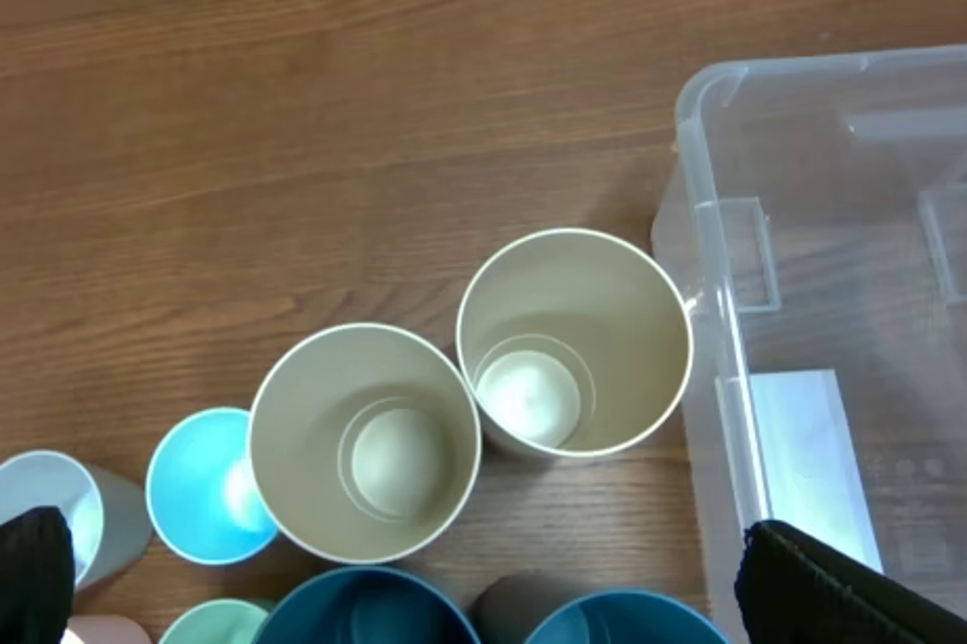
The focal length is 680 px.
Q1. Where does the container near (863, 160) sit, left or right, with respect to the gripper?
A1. Right.

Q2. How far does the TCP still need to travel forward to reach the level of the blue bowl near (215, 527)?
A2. 20.7 centimeters.

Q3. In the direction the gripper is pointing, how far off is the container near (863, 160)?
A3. 30.6 centimeters.

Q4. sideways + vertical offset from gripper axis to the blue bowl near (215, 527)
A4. 10.7 centimeters to the left; 20.0 centimeters down.

